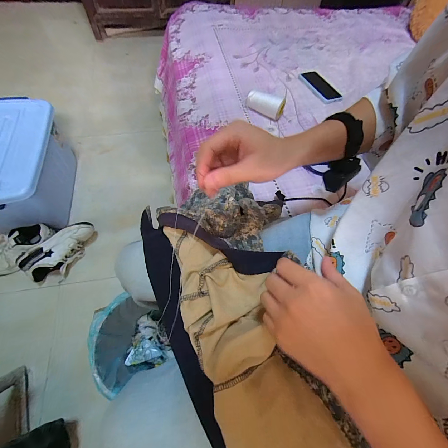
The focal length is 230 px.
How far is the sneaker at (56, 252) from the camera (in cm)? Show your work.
Opposite edges: (24, 272), (93, 226)
Real size across the line of sight ≈ 31.6 cm
Size in pixels = sqrt((93 - 24)^2 + (272 - 226)^2) = 83 px
Distance from the camera = focal length * real size / size in pixels = 230 * 31.6 / 83 = 87.6 cm
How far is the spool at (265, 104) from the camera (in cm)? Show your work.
Opposite edges: (245, 100), (283, 110)
Real size across the line of sight ≈ 12.0 cm
Size in pixels = sqrt((283 - 245)^2 + (110 - 100)^2) = 39 px
Distance from the camera = focal length * real size / size in pixels = 230 * 12.0 / 39 = 70.8 cm
